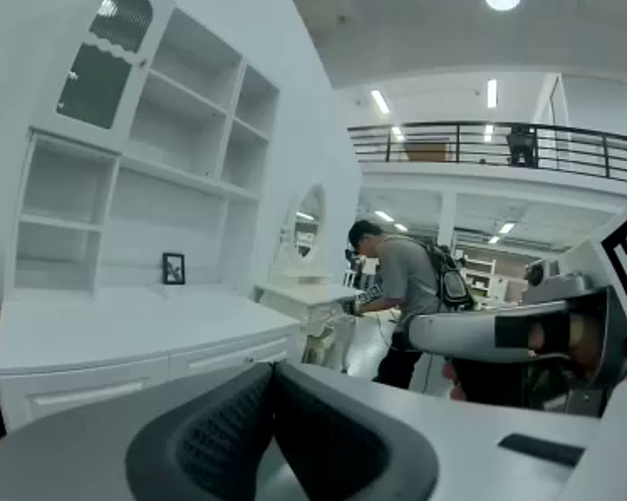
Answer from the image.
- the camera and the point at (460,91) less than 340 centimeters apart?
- No
